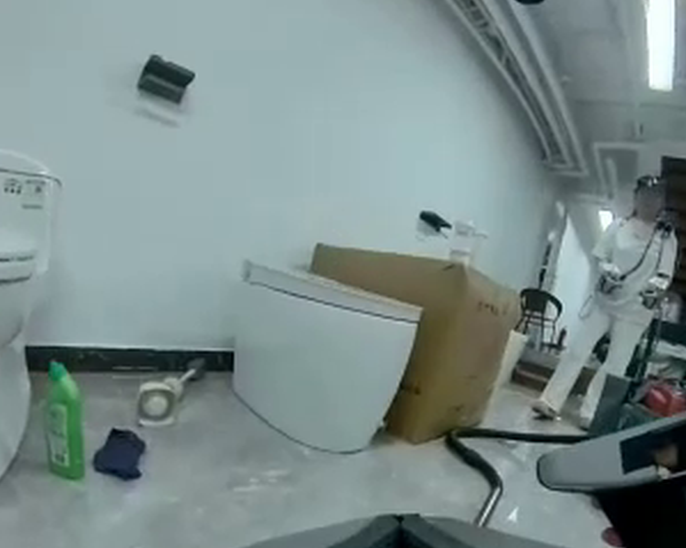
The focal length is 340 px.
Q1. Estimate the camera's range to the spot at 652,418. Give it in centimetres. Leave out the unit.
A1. 75.3

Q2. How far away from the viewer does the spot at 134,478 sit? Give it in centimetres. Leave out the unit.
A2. 63.2

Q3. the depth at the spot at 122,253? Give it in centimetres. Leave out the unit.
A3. 120.8

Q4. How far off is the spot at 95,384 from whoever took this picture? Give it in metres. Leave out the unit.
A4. 1.063

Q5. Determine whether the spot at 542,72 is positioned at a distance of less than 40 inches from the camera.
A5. nope

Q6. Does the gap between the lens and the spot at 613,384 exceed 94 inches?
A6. nope

